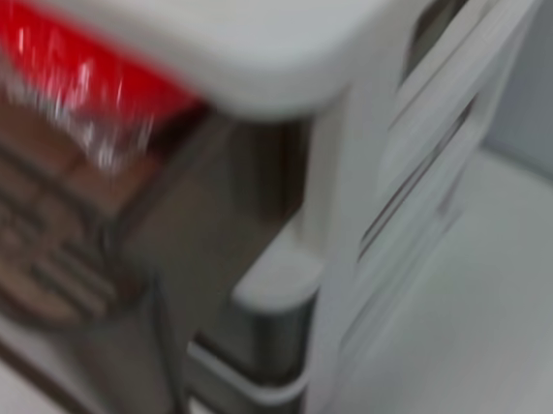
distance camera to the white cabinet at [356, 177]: 7.7 inches.
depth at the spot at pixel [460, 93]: 10.2 inches.
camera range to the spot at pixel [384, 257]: 12.3 inches.
